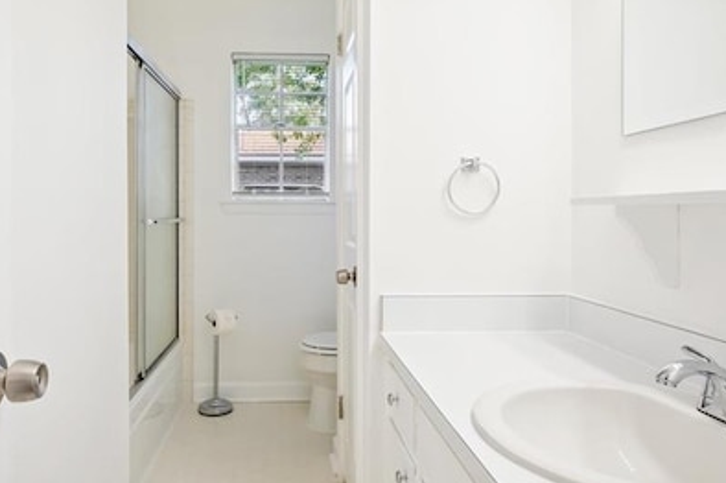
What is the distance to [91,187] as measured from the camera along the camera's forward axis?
124cm

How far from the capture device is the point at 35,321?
3.16 feet

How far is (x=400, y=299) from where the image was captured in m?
1.53

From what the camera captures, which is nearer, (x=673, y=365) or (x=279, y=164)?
(x=673, y=365)

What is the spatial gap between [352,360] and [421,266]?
0.54m

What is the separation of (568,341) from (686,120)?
23.7 inches

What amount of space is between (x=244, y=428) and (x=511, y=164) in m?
2.04

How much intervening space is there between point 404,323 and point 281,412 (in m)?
1.86

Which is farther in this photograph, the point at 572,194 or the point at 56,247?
the point at 572,194

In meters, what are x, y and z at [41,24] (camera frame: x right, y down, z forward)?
(-0.62, -0.42, 0.97)

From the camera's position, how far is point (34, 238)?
0.95 m

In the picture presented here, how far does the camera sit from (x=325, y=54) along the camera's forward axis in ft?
10.8

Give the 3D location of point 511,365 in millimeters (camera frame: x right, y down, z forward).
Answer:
(316, 268, 1256)

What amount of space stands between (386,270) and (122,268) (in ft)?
2.43

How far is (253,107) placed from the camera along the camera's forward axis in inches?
130

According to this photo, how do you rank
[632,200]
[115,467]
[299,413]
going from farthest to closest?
[299,413], [115,467], [632,200]

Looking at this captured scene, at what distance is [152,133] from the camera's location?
2.55 metres

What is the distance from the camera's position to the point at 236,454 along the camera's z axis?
2573 mm

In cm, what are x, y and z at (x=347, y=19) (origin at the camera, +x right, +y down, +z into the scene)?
(-7, -85, 206)

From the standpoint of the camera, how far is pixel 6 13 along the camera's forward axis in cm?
66

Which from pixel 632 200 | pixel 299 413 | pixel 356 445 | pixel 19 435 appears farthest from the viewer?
pixel 299 413

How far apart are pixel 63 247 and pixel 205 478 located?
1587mm

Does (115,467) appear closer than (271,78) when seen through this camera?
Yes
